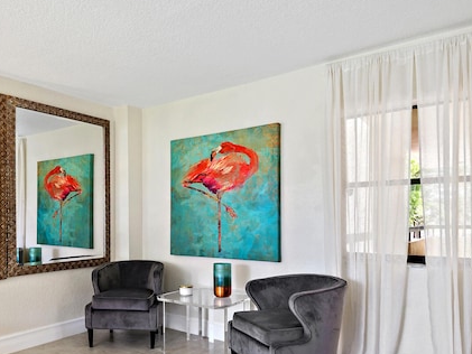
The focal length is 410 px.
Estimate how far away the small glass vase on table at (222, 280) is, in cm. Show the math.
Edge pixels: (222, 262), (222, 298)
True size ≈ 32.1 cm
Size in the image = 298 - 262 = 36 px
Distance from the camera = focal length × true size / size in the image = 410 × 32.1 / 36 = 365.6 cm
